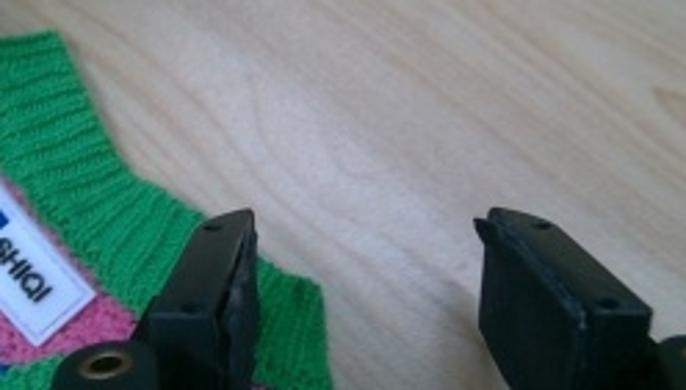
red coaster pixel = no red coaster in view
